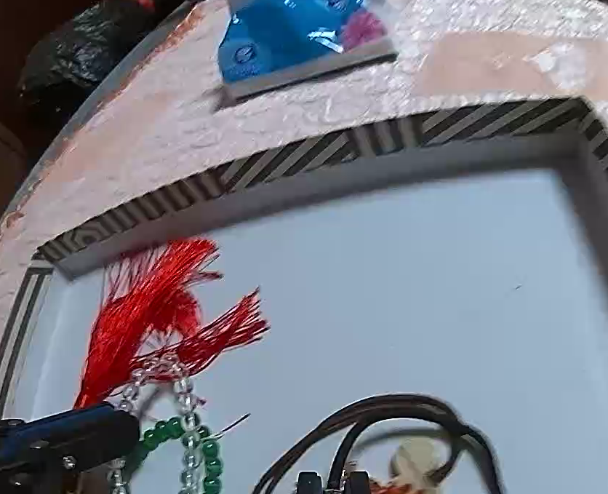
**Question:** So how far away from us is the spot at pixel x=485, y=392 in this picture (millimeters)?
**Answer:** roughly 140 mm

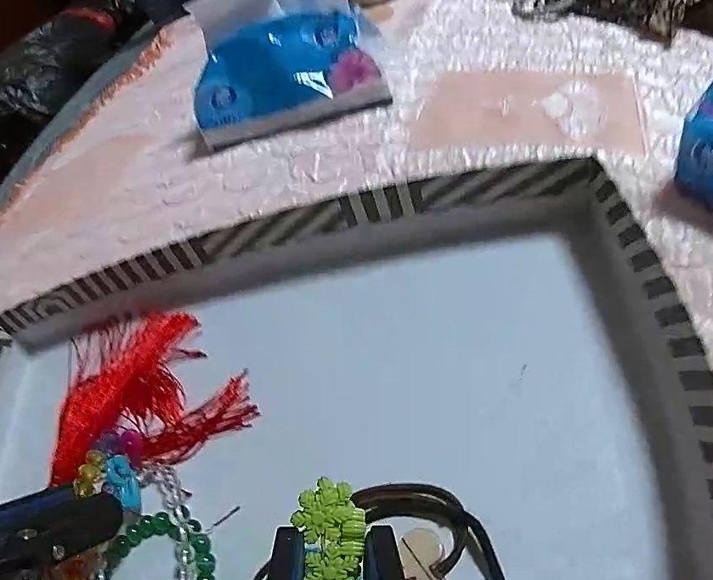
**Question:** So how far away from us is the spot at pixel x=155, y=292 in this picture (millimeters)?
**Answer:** roughly 256 mm

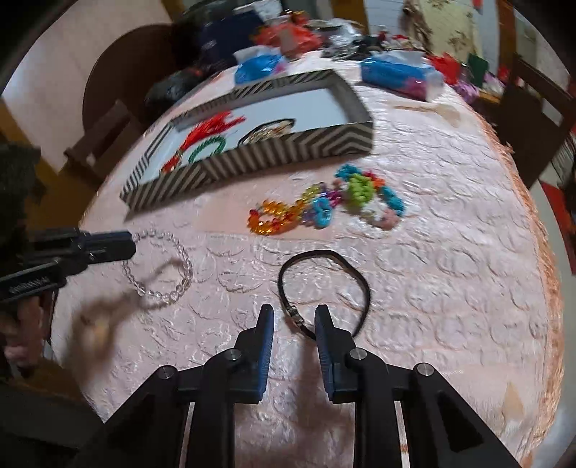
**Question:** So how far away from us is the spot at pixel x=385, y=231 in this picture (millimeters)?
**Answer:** roughly 155 mm

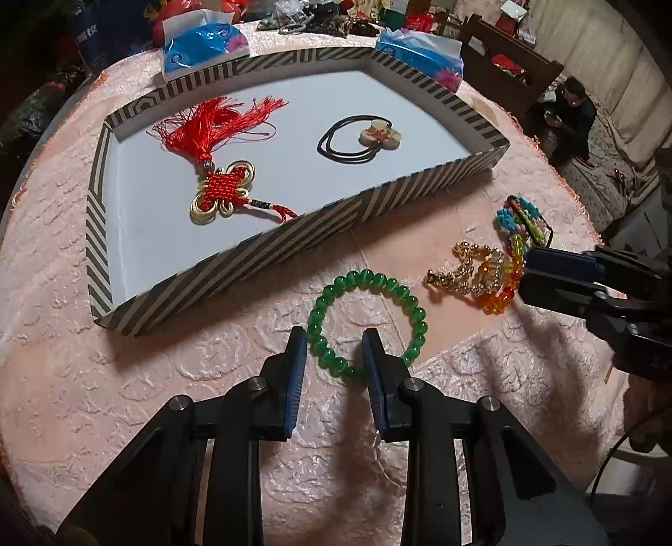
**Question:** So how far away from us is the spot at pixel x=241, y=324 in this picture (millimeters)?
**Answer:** roughly 126 mm

